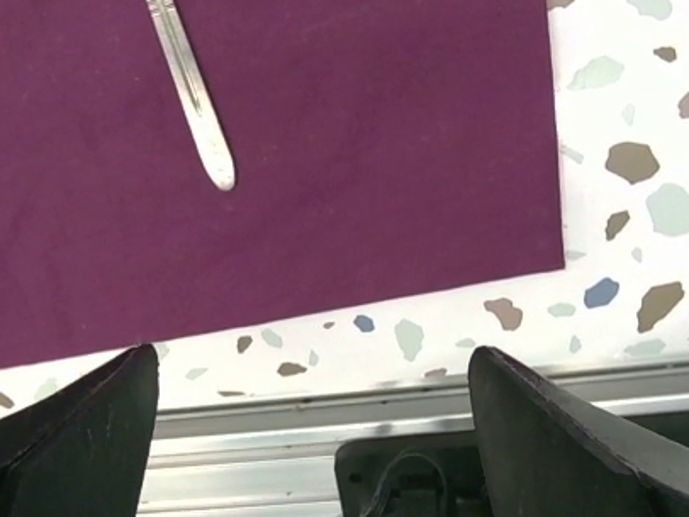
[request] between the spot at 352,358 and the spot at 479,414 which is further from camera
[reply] The spot at 352,358
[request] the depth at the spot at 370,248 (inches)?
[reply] 11.1 in
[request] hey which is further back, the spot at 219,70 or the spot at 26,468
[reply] The spot at 219,70
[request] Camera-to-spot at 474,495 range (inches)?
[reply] 12.5 in
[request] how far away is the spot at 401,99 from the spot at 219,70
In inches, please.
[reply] 2.8 in
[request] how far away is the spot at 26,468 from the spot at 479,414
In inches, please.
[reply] 3.6 in
